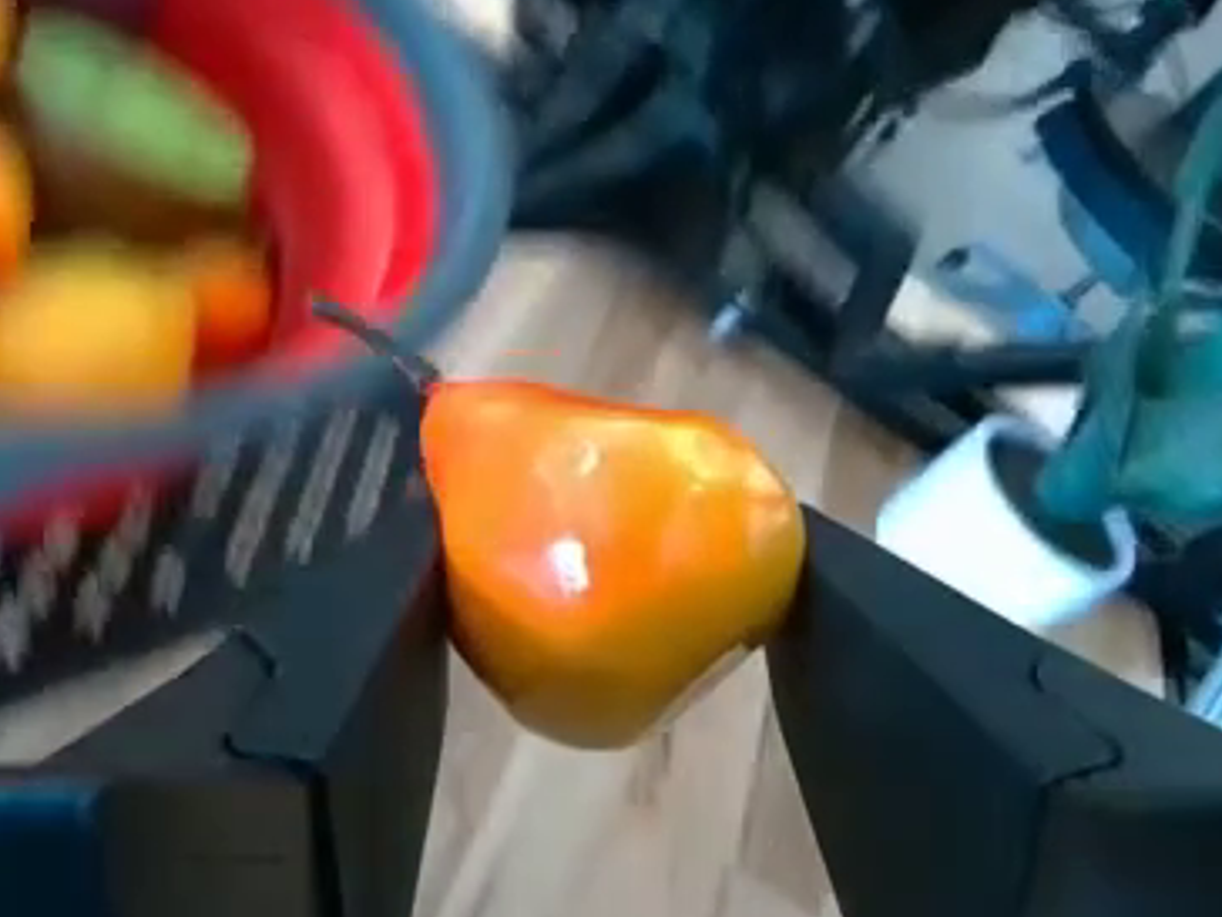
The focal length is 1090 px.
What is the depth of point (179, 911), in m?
0.039
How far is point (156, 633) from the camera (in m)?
0.215
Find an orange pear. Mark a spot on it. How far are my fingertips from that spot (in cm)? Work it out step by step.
Where the fingertips would meet: at (608, 568), depth: about 11.0 cm
Orange pear: at (609, 555), depth: about 8.3 cm
Ahead = object depth - fingertip depth = 8.3 - 11.0 = -2.7 cm
Right of the fingertips: about -0.2 cm
Down from the fingertips: about -0.6 cm
Straight-line distance = sqrt(ahead^2 + right^2 + down^2) = sqrt((-2.7)^2 + (-0.2)^2 + (-0.6)^2) = 2.8 cm
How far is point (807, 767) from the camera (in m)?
0.090
